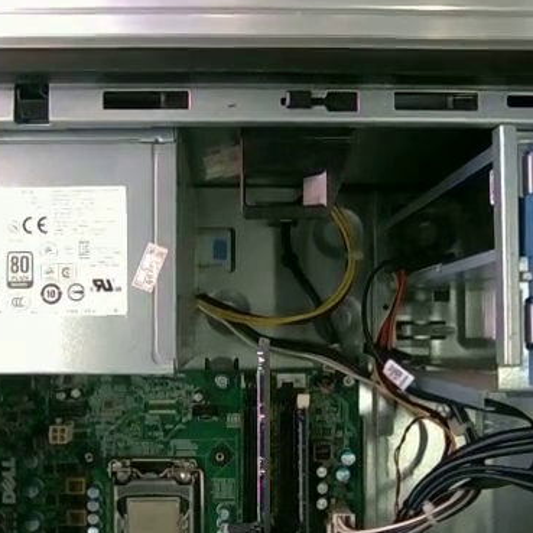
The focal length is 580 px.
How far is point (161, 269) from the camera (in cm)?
18.8
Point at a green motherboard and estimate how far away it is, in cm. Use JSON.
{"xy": [100, 484], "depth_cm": 32.5}
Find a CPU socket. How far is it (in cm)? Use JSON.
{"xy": [158, 494], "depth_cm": 32.3}
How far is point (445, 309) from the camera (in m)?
0.335
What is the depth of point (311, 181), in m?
0.193
